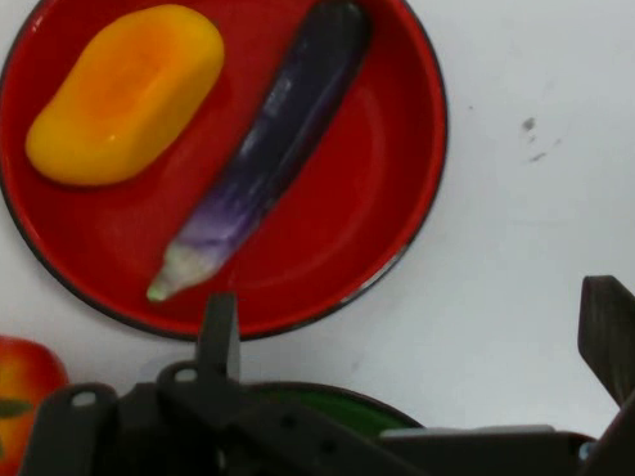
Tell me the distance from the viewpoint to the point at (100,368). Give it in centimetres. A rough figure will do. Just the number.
39
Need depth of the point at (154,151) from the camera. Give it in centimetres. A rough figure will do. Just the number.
40
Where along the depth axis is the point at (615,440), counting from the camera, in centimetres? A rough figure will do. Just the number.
11
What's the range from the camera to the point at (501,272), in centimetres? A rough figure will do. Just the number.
42
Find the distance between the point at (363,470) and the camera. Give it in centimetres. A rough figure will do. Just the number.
10
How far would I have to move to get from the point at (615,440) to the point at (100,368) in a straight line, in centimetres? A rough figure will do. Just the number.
32
